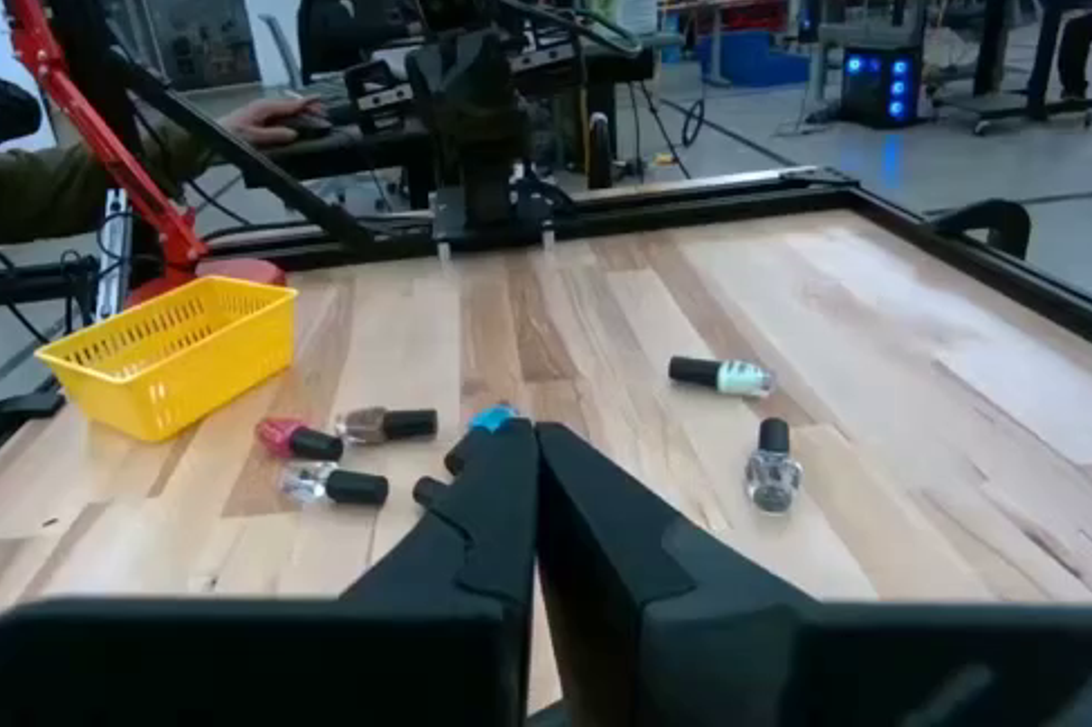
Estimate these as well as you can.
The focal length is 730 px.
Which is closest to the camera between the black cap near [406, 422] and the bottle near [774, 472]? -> Of the black cap near [406, 422] and the bottle near [774, 472], the shallower in depth is the bottle.
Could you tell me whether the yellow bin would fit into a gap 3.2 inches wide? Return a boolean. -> False
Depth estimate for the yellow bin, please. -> The camera's distance to the yellow bin comes out to 17.5 inches.
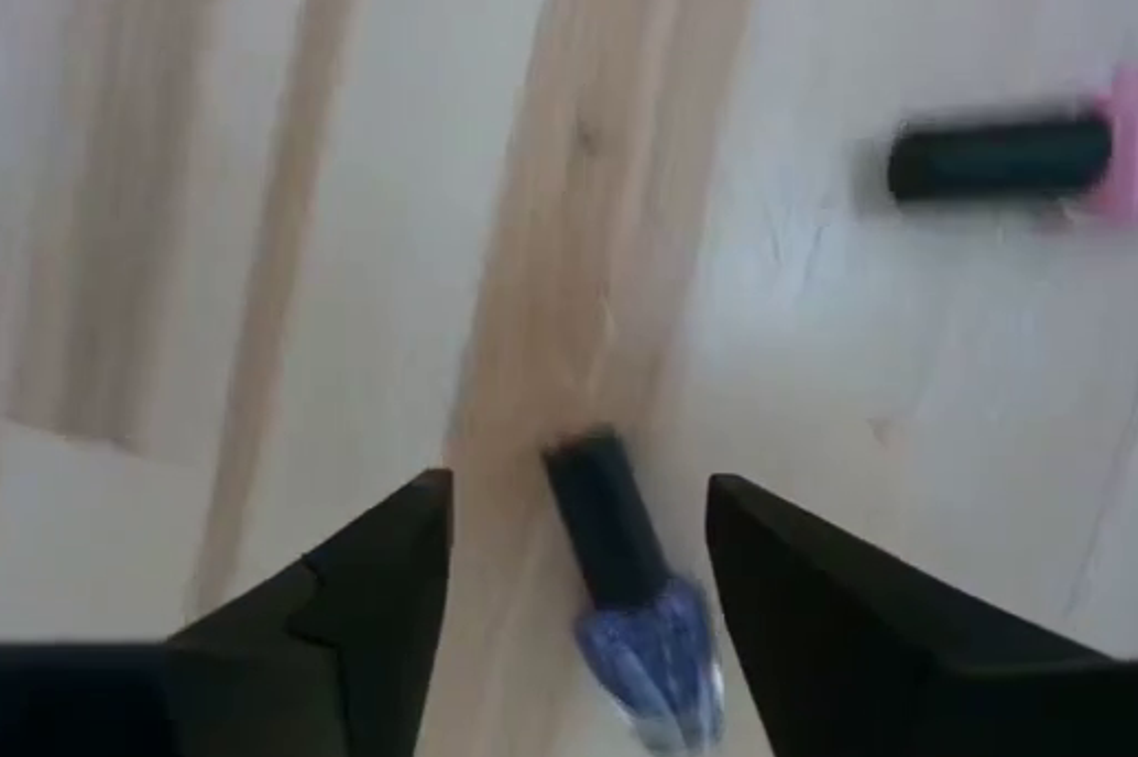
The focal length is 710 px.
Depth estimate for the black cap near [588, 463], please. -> The camera's distance to the black cap near [588, 463] comes out to 5.1 inches.
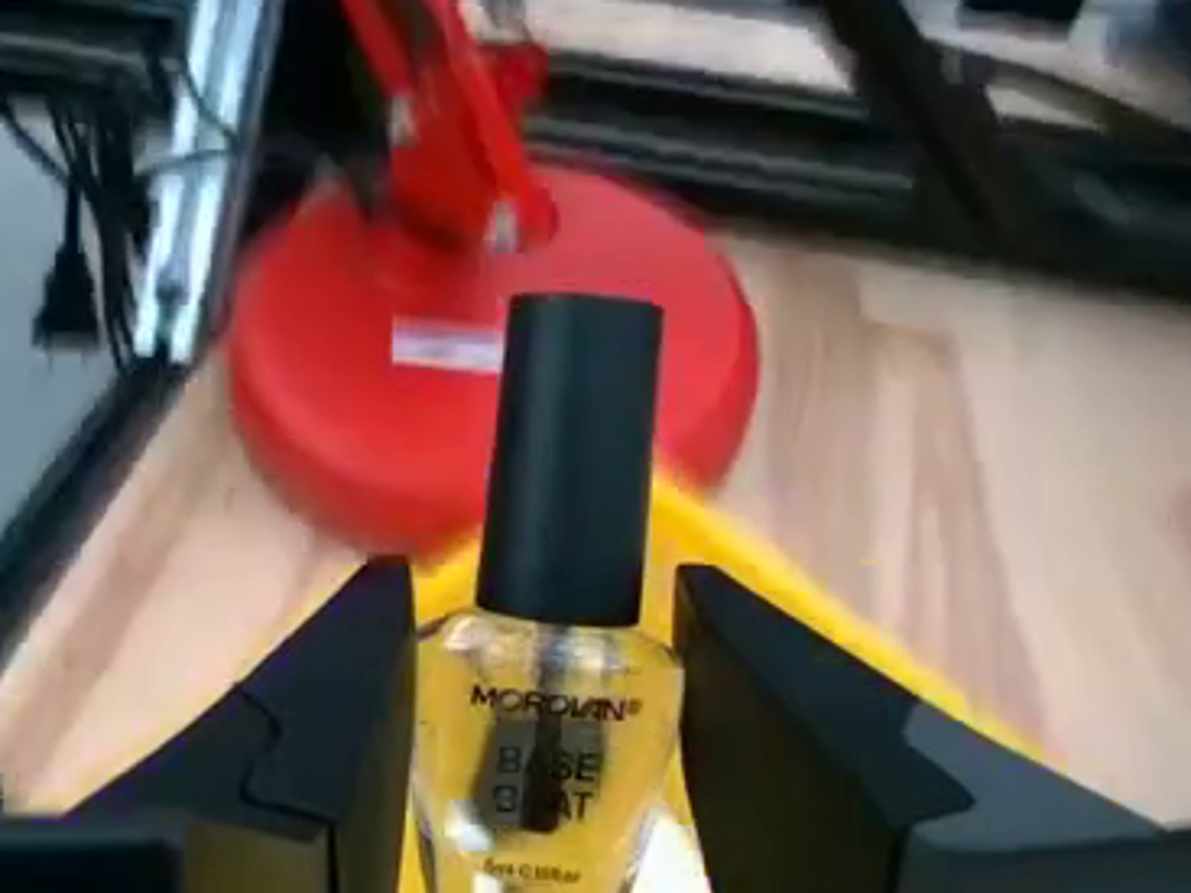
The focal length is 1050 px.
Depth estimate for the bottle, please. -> The camera's distance to the bottle comes out to 3.2 inches.
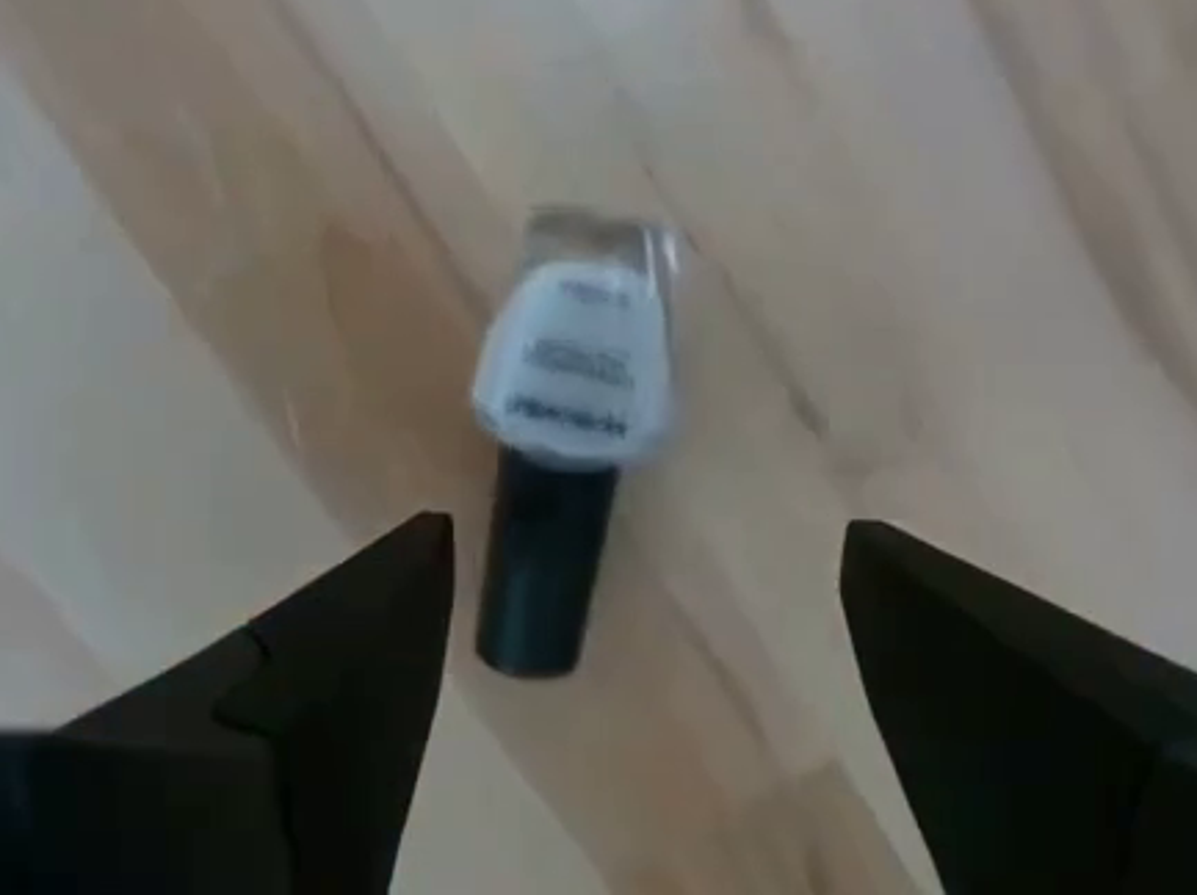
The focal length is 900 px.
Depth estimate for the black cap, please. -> The camera's distance to the black cap comes out to 4.7 inches.
